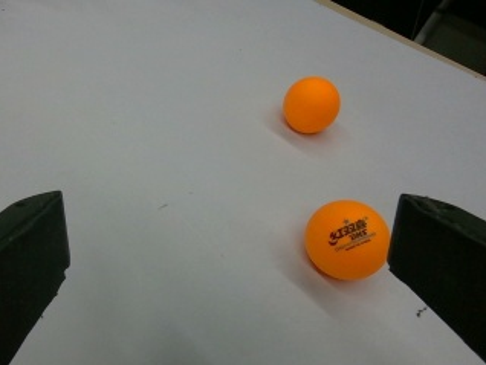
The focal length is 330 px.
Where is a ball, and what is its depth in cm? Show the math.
Pixel: (347, 231)
Opposite edges: (347, 200), (347, 278)
Size in pixels = 278 - 200 = 78 px
Actual size ≈ 3.7 cm
Depth = focal length * actual size / size in pixels = 330 * 3.7 / 78 = 15.7 cm
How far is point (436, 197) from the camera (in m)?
0.229
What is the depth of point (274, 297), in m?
0.163
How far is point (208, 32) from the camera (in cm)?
33.0
